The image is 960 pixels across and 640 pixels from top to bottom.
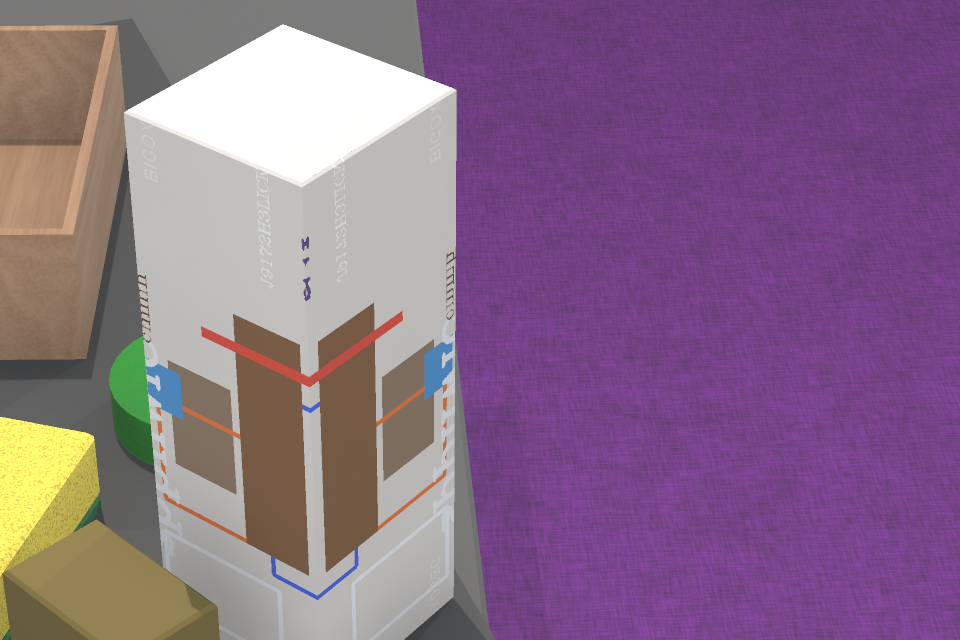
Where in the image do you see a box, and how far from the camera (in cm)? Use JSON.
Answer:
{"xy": [301, 336], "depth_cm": 65.8}

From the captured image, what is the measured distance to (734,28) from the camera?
3.116 m

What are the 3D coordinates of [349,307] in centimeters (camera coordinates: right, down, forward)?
(-3.8, -0.4, 66.9)

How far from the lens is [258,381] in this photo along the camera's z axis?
68.0cm

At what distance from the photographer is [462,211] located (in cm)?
272.5

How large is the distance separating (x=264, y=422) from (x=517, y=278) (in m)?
1.926

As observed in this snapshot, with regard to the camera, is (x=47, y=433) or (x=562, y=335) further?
(x=562, y=335)

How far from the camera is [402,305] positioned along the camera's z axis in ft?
2.270

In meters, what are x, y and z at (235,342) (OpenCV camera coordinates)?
(-0.071, 0.007, 0.678)

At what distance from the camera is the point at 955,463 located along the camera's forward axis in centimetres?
234.0

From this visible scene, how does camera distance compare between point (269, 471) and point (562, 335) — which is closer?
point (269, 471)

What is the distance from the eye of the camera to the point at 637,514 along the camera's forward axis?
226.7cm

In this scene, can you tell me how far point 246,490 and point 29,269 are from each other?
20.4 centimetres

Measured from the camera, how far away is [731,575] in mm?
2194

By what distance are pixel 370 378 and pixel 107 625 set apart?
107 mm

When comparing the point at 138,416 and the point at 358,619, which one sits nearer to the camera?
the point at 358,619

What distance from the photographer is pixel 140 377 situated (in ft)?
2.805

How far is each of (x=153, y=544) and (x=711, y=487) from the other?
5.047 feet
